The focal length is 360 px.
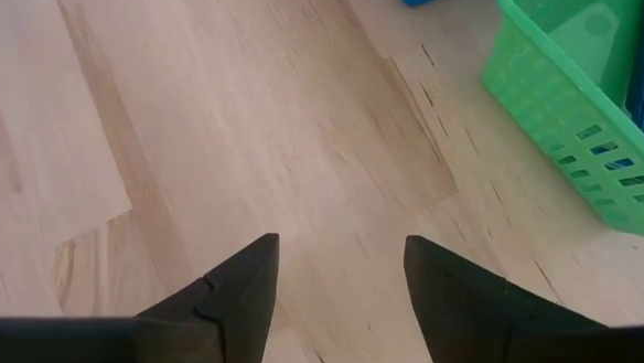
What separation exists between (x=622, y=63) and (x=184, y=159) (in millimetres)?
208

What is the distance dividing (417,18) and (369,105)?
0.052 m

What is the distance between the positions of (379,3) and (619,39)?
112 mm

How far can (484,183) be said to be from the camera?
6.33 inches

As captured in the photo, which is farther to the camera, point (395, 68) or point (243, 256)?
point (395, 68)

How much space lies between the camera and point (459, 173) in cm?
16.2

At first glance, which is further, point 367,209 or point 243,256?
point 367,209

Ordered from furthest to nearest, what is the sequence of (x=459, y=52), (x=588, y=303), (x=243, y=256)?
(x=459, y=52)
(x=588, y=303)
(x=243, y=256)

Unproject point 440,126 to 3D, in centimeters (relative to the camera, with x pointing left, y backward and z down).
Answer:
(-5.5, -16.7, -2.6)

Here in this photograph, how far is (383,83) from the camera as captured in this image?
17.3 centimetres

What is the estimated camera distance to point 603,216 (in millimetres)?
151

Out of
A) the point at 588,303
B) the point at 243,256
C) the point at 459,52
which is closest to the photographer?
the point at 243,256

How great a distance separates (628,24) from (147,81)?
0.232 meters

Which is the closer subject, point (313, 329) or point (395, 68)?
point (313, 329)

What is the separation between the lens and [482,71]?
0.172m

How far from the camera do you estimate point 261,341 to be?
0.283 ft

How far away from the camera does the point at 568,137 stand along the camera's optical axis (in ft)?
0.441

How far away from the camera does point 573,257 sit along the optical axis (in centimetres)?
15.2

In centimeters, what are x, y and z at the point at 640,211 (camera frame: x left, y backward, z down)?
(-11.2, -12.6, 1.0)

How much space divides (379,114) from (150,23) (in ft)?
0.422

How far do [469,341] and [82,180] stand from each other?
7.02 inches

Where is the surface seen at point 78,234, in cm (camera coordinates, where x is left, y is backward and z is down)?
(11.4, -16.4, 2.5)

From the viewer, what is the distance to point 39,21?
0.621 feet
